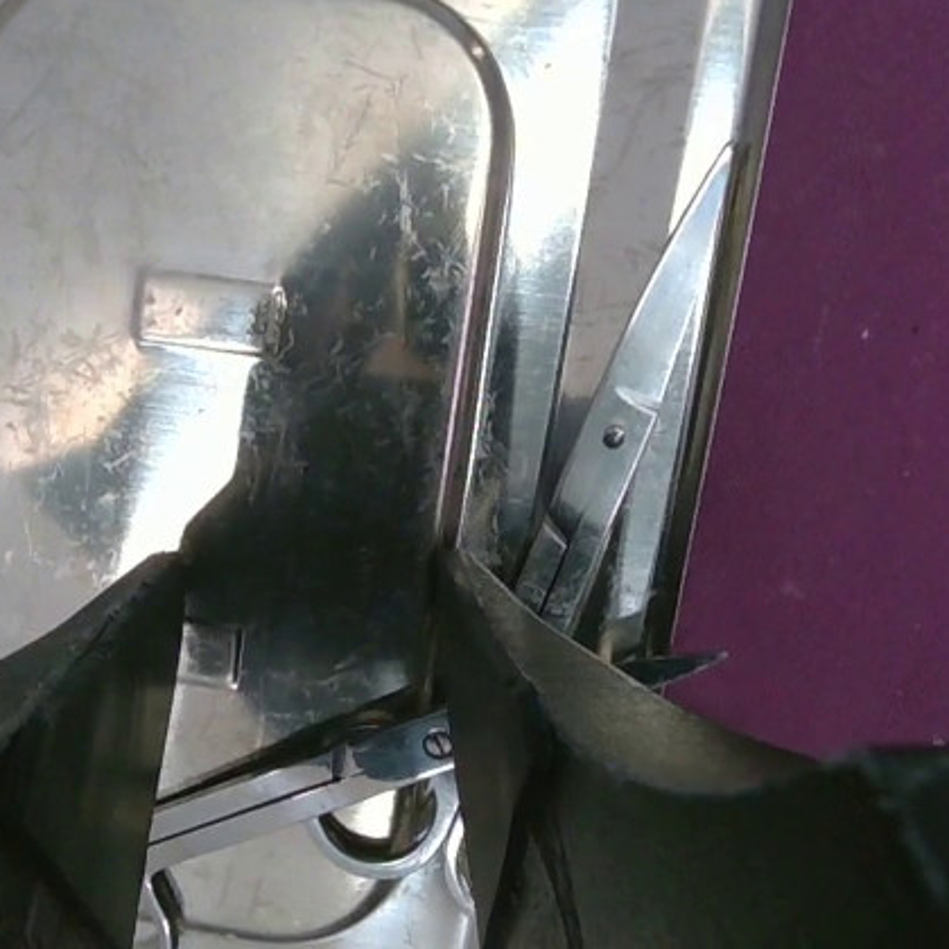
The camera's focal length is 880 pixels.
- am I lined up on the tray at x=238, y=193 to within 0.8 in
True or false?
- False
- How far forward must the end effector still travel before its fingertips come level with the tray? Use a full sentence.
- Looking down the gripper's axis, the fingertips are behind the tray by 1.8 in.
